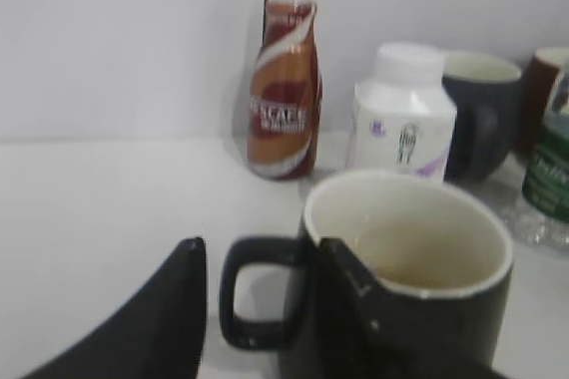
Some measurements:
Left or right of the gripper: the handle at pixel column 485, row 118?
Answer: Right.
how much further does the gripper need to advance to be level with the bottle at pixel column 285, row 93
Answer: 243 mm.
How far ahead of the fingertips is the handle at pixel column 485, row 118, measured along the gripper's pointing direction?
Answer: 234 mm.
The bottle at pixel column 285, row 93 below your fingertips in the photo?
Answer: No.
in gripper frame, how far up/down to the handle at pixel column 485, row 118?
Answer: 38 mm down.
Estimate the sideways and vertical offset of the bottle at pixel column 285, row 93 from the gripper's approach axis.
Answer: 23 mm to the right and 22 mm down.
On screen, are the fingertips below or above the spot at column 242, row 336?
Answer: Above.
